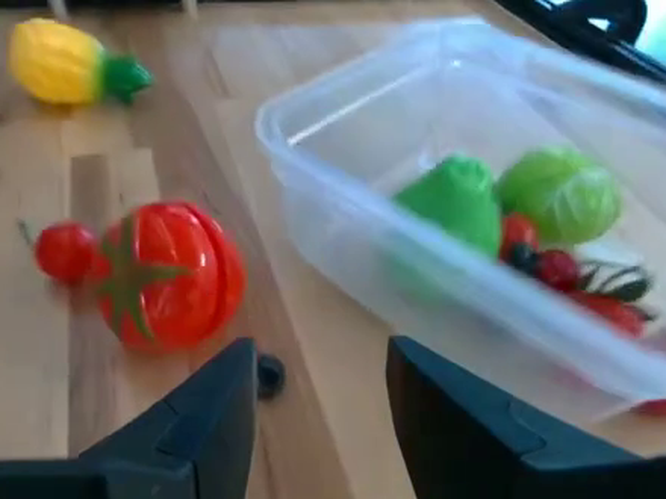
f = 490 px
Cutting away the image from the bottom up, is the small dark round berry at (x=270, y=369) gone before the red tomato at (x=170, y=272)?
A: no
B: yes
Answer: B
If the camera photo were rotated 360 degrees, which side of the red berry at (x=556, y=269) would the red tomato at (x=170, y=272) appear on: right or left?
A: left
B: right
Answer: A
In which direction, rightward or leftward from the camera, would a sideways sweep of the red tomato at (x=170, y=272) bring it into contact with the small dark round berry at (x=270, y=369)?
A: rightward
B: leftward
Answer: A
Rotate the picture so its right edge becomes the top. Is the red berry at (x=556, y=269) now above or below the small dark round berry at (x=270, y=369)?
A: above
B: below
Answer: A
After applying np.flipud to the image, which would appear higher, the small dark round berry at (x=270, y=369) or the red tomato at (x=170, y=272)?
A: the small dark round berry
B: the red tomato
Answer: A
